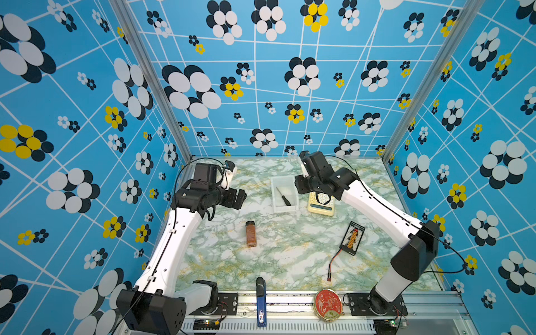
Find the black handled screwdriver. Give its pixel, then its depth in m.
(286, 202), 1.018 m
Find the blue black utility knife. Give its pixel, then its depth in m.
(260, 284), 0.759 m
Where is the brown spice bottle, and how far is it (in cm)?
(251, 228), 91.0 cm
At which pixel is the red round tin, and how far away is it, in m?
(328, 303), 0.718 m
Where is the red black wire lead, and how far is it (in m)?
(329, 277), 0.809 m
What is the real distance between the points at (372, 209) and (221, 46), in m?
0.81
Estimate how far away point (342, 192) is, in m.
0.54
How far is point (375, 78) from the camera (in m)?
0.91
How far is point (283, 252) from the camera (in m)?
0.88
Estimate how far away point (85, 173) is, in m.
0.59
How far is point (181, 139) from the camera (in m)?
1.14
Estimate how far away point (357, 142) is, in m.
1.19
